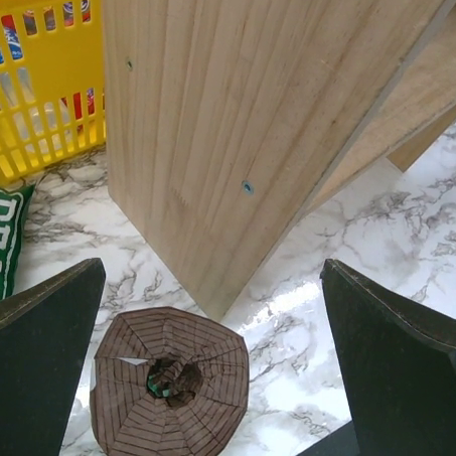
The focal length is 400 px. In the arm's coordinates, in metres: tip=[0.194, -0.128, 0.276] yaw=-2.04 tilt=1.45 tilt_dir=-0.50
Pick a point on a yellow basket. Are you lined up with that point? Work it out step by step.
Yellow basket: pixel (20, 116)
Going straight down, the gripper lands at: (170, 365)
Gap right in the picture: about -0.157 m
Gap up in the picture: about 0.217 m
Picture right, in the arm's axes = (cos(yaw), sin(yaw)) = (cos(-2.04), sin(-2.04)) = (-0.452, -0.892)
Picture up, in the arm's axes = (-sin(yaw), cos(yaw)) = (0.892, -0.452)
Move = gap right * picture right + gap up * picture up = -0.157 * (-0.452, -0.892) + 0.217 * (0.892, -0.452) = (0.265, 0.042) m
New position = tip + move = (0.194, -0.128) + (0.265, 0.042) = (0.459, -0.086) m
Distance to move = sqrt(0.265^2 + 0.042^2) = 0.268 m
Lined up (within 0.02 m)? 0.268 >= 0.02, so no
